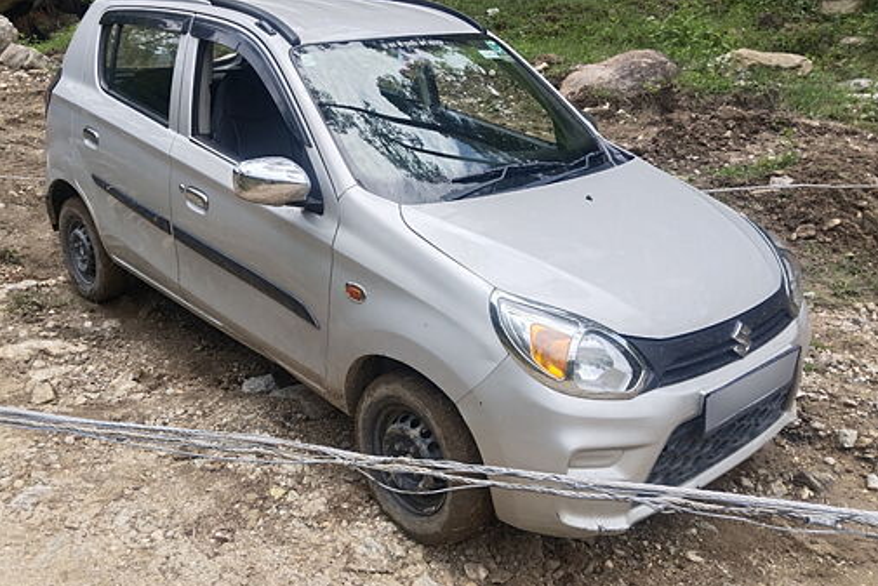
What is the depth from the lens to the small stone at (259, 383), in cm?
444.1
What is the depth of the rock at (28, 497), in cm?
365.5
